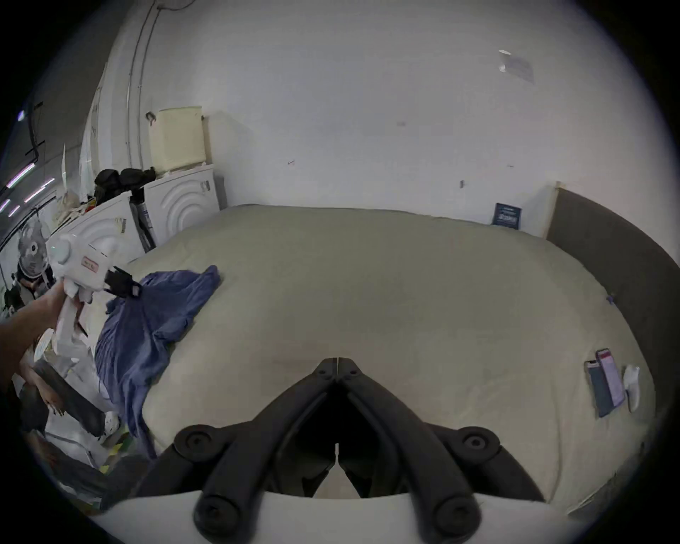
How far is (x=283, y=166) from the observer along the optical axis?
1114 millimetres

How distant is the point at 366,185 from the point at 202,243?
0.870m

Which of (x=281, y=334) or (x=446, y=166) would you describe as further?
(x=446, y=166)

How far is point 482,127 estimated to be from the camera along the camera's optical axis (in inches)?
26.31

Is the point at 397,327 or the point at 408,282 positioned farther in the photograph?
the point at 408,282

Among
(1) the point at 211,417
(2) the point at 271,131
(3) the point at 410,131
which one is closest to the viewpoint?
(1) the point at 211,417

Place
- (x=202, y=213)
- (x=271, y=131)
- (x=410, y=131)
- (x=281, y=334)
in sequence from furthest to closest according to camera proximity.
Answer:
(x=202, y=213) → (x=271, y=131) → (x=410, y=131) → (x=281, y=334)

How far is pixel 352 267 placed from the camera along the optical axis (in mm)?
515

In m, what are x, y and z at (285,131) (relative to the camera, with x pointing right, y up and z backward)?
(-0.330, 0.846, -0.990)

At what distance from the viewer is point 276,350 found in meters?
0.310

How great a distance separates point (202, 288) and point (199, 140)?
136.7 centimetres

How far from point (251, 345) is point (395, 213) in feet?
2.981

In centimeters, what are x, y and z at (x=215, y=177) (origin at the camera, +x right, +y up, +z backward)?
(-100.0, 76.1, -130.0)

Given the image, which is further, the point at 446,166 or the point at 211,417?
the point at 446,166

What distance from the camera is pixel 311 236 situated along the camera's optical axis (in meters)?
0.707

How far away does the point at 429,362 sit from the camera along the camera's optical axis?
0.279 metres

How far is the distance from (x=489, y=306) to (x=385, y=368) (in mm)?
285

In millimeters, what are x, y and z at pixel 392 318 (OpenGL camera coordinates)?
(98, -86, -361)

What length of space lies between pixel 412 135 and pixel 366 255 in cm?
75.2

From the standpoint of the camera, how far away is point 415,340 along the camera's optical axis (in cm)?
31.8

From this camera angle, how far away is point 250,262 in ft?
1.829

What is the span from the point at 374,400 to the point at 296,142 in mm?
1276

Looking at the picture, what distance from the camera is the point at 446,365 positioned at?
269 millimetres
